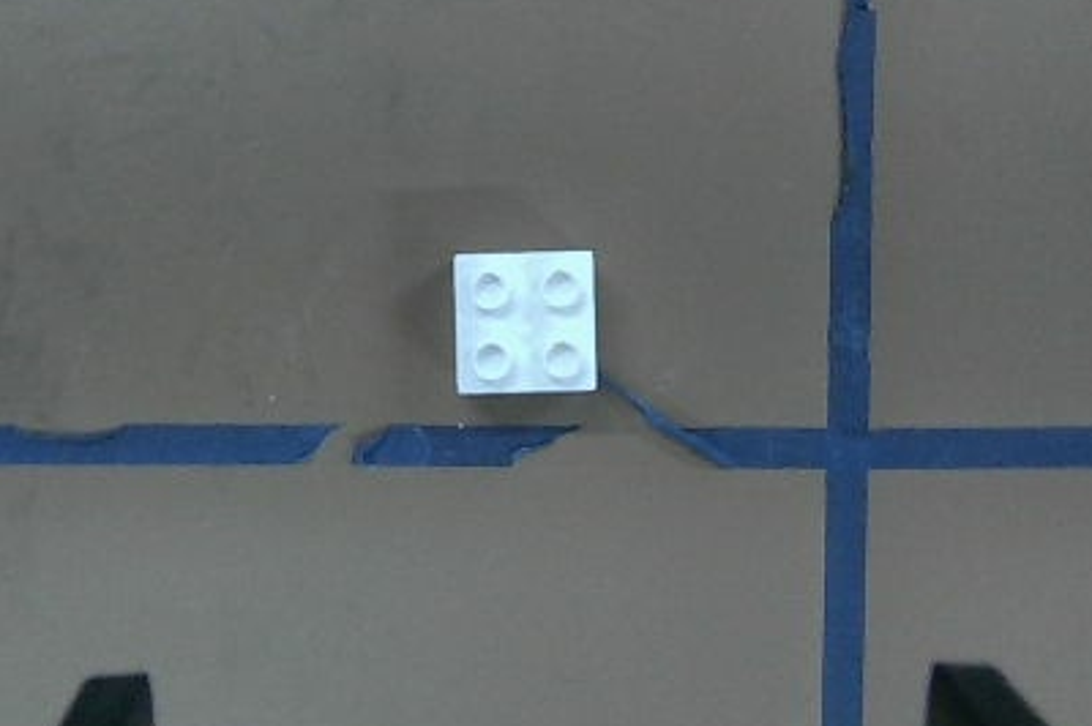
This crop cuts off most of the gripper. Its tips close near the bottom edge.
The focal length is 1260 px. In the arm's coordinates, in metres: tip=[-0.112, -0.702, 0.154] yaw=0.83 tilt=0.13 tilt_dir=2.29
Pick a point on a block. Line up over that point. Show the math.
Block: pixel (522, 304)
Spot straight below the gripper: (485, 509)
Offset right in the image ≈ 0.008 m
Offset up in the image ≈ 0.049 m
Image right, in the arm's axes = (cos(yaw), sin(yaw)) = (cos(0.83), sin(0.83)) = (0.675, 0.738)
Image up, in the arm's axes = (-sin(yaw), cos(yaw)) = (-0.738, 0.675)
Move = offset right * image right + offset up * image up = 0.008 * (0.675, 0.738) + 0.049 * (-0.738, 0.675) = (-0.031, 0.039) m
Goal = tip + move = (-0.112, -0.702) + (-0.031, 0.039) = (-0.143, -0.663) m
Distance to move = sqrt((-0.031)^2 + 0.039^2) = 0.050 m
Lined up already (within 0.02 m)? 0.050 >= 0.02, so no
